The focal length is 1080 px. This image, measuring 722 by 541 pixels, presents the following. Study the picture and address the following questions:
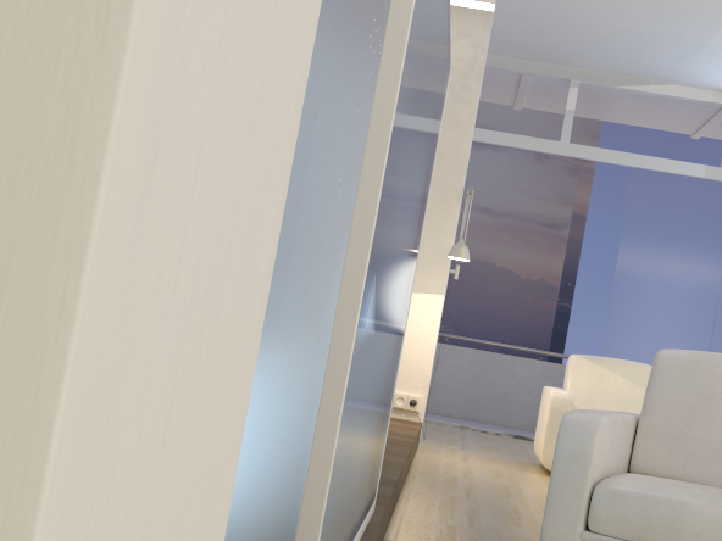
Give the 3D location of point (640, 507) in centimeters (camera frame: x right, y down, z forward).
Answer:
(86, 73, 327)

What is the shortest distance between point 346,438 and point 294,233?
0.40m

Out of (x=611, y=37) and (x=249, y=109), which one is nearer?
(x=249, y=109)

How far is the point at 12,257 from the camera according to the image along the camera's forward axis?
37cm

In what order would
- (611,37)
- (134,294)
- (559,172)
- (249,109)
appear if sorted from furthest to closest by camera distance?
(559,172) > (611,37) > (249,109) > (134,294)

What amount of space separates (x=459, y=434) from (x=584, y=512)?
6.11 metres

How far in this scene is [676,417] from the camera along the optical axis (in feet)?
12.5

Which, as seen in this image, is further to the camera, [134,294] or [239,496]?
[239,496]

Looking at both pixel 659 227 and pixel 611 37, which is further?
pixel 659 227

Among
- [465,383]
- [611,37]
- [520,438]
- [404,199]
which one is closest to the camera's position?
[404,199]

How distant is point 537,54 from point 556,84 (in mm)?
702

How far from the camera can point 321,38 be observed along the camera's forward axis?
174 centimetres

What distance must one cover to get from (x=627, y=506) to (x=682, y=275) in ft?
23.8

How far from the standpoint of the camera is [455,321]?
1606 cm

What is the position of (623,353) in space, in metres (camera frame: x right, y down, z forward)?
(2.49, 0.79, 10.15)

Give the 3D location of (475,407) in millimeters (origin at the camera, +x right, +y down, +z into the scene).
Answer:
(1200, 1444, 11306)

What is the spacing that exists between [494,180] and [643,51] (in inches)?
273

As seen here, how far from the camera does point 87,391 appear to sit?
0.39m

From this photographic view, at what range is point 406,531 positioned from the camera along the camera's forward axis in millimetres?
4020

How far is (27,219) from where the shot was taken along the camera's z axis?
0.37 meters

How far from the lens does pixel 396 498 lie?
4.54 m

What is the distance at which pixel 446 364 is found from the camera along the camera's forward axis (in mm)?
11365

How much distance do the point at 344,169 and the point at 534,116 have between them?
1602 centimetres
